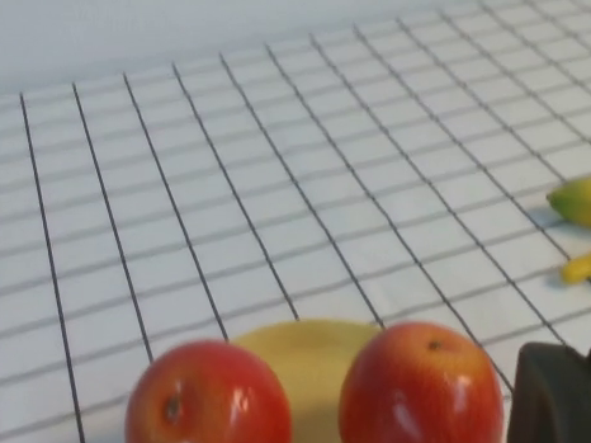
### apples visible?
Yes

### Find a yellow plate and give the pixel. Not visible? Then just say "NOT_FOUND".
column 299, row 349

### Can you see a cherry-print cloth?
No

